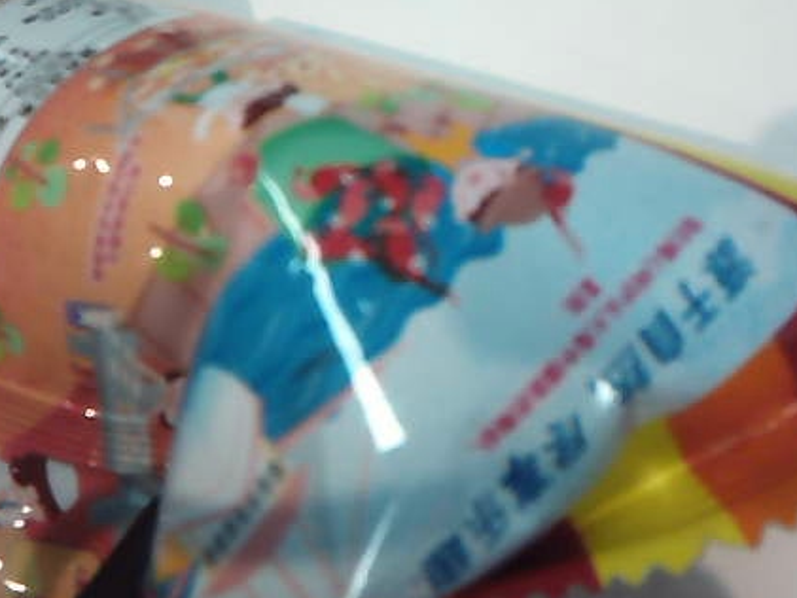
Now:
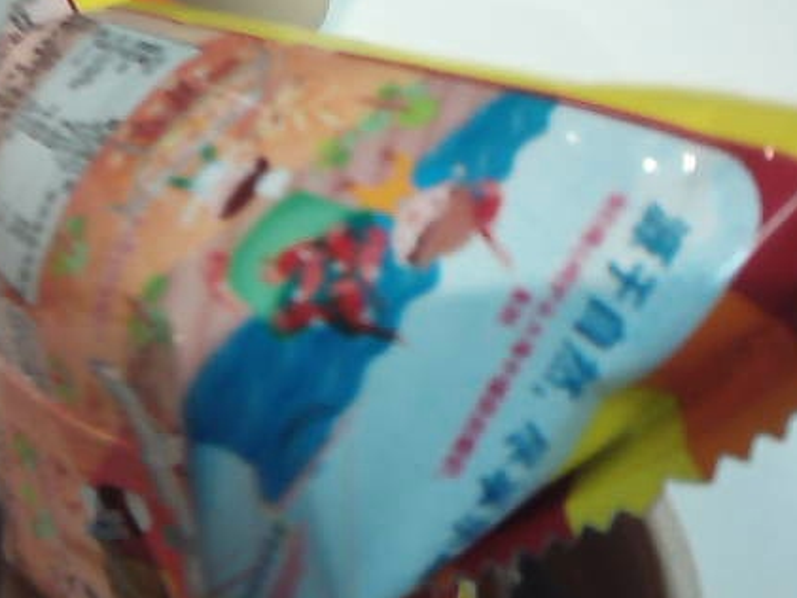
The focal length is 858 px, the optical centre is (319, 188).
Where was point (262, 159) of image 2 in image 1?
moved
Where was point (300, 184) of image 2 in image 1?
moved
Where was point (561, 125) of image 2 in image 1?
moved
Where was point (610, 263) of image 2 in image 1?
moved
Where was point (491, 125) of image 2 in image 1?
moved
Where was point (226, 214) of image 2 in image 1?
moved
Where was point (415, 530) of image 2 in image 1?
moved
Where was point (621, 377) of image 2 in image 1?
moved
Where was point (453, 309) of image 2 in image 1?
moved
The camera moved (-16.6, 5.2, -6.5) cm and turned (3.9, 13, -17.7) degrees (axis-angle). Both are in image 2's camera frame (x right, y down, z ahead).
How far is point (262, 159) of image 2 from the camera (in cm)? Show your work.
In image 1: it moved, so can't triangulate
Depth ≈ 9.6 cm
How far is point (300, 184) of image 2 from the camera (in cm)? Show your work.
In image 1: it moved, so can't triangulate
Depth ≈ 9.0 cm
